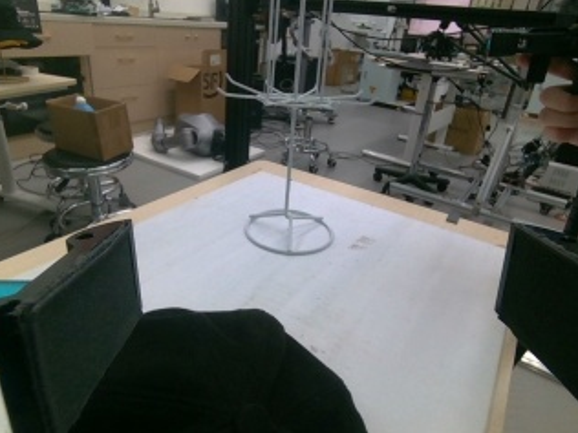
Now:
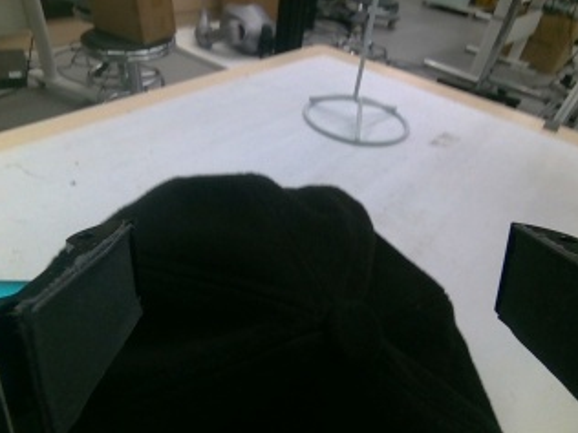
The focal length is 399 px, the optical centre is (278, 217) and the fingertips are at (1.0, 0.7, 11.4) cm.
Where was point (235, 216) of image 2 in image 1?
[177, 353]
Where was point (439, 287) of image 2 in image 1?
[339, 380]
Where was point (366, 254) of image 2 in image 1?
[271, 366]
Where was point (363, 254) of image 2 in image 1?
[268, 366]
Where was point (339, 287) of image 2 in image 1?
[246, 398]
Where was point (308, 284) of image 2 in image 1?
[225, 399]
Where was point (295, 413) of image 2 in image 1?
out of view
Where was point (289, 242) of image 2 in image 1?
[213, 369]
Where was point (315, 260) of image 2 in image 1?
[231, 380]
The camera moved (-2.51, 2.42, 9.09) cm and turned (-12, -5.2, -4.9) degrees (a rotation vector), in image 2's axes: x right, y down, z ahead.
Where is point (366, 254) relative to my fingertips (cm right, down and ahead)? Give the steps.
Match in image 1: (271, 366)
Lens distortion: small
With the camera's turn undone = (271, 366) rotated by (12, 5.2, 4.9) degrees = (298, 277)
Parallax in x = 298 - 366 = -68 px
Pixels from centre = 298 - 278 = 20 px
Depth = (focal length * move right - pixels from centre * move ahead) / parallax = (399 * (-2.51) - 20 * 9.09) / (-68) = (-1001.49 - 181.8) / (-68) = -1183.29 / (-68) = 17.4 cm
Right of the camera = (x - centre x) * depth / focal length = (366 - 278) * 17.4 / 399 = 3.8 cm
Down from the camera = (y - centre y) * depth / focal length = (254 - 217) * 17.4 / 399 = 1.6 cm
Offset = (right, down, depth) - fingertips = (3.8, 1.6, 17.4) - (1.0, 0.7, 11.4) = (2.8, 0.9, 6.0) cm
Would the fingertips close on that exact spot? no
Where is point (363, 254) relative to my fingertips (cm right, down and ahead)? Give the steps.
Match in image 1: (268, 366)
Lens distortion: small
With the camera's turn undone = (268, 366) rotated by (12, 5.2, 4.9) degrees = (295, 277)
Parallax in x = 295 - 363 = -68 px
Pixels from centre = 295 - 278 = 17 px
Depth = (focal length * move right - pixels from centre * move ahead) / parallax = (399 * (-2.51) - 17 * 9.09) / (-68) = (-1001.49 - 154.53) / (-68) = -1156.02 / (-68) = 17.0 cm
Right of the camera = (x - centre x) * depth / focal length = (363 - 278) * 17.0 / 399 = 3.6 cm
Down from the camera = (y - centre y) * depth / focal length = (254 - 217) * 17.0 / 399 = 1.6 cm
Offset = (right, down, depth) - fingertips = (3.6, 1.6, 17.0) - (1.0, 0.7, 11.4) = (2.6, 0.9, 5.6) cm
Would the fingertips close on that exact spot? no
